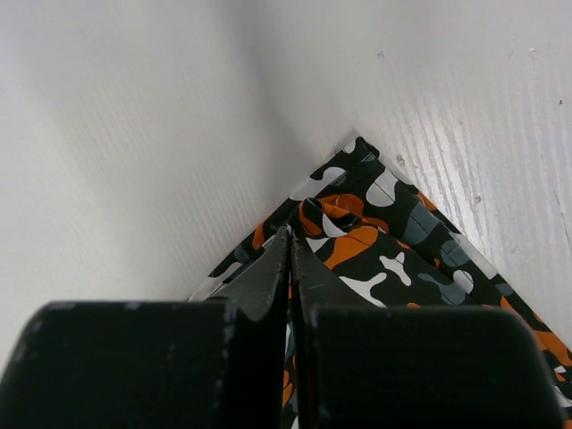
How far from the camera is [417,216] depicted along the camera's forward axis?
0.185 m

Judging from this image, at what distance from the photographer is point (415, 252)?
19.0 centimetres

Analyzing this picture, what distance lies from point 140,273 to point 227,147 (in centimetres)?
10.9

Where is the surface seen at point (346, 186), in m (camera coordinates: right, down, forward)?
(0.027, -0.012, 0.187)

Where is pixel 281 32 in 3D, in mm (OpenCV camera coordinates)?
(-7, -86, 174)

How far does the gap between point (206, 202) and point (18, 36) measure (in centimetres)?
14.4

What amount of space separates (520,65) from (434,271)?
10.6cm

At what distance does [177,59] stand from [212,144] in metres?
0.047

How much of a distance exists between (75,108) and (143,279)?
0.114 m

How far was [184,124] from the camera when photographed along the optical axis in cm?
20.0

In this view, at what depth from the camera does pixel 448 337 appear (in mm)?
39

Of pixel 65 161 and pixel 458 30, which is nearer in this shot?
pixel 458 30

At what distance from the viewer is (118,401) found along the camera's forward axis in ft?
0.114

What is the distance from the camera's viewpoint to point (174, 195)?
0.214 meters

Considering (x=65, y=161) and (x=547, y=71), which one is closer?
(x=547, y=71)

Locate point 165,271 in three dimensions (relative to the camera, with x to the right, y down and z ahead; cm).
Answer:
(-8.5, 4.2, 23.2)

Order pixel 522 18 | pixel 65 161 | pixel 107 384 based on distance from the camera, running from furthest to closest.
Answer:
pixel 65 161
pixel 522 18
pixel 107 384

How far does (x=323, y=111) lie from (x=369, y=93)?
0.94 inches

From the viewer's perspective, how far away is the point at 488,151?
0.175 metres

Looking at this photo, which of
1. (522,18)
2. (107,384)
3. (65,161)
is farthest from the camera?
(65,161)

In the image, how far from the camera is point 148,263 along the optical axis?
23.2 cm

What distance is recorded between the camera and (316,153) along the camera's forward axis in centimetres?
18.8
